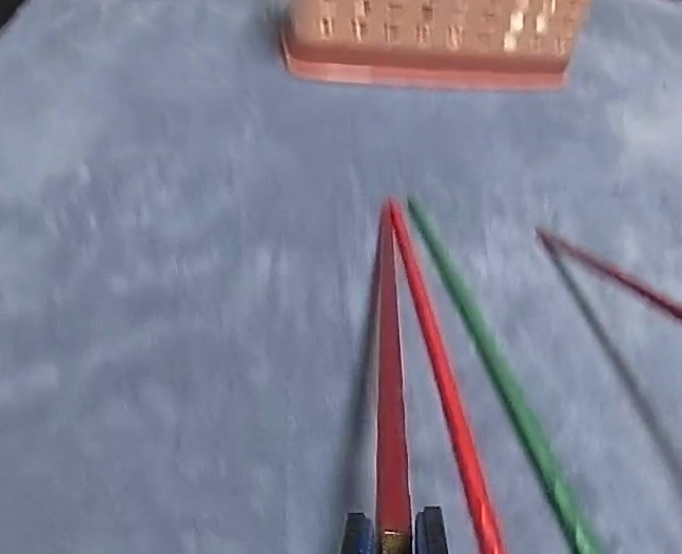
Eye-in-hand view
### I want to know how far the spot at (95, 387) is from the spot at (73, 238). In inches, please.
3.2

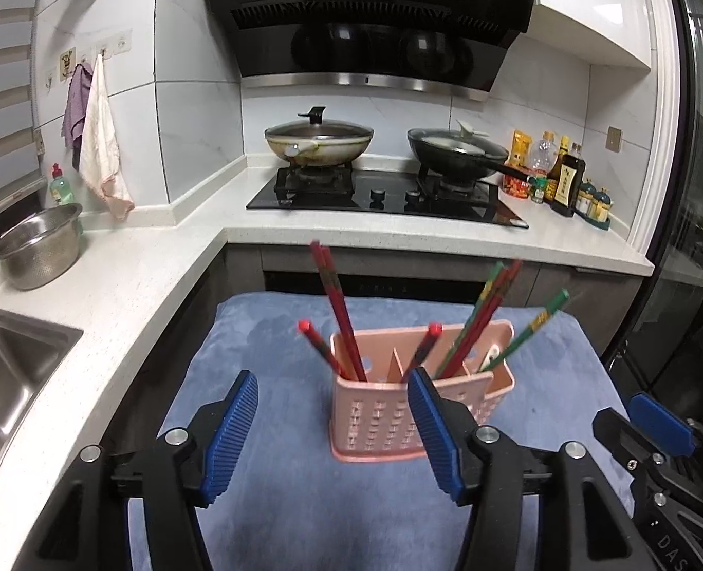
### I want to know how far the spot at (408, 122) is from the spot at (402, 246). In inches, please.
25.4

